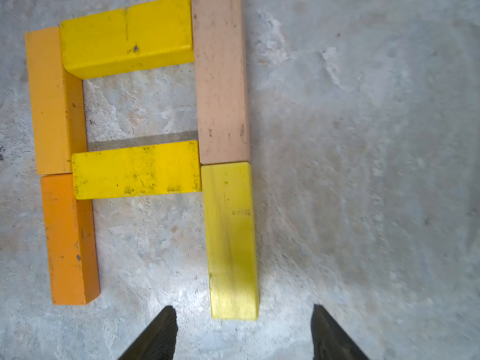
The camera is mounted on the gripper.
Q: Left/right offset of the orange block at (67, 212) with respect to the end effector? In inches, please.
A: left 4.9 in
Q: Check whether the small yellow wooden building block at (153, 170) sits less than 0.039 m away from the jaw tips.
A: no
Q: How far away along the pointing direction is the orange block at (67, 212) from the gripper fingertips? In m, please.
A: 0.063 m
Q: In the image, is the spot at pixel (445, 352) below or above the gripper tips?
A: below
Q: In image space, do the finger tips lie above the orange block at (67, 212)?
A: no
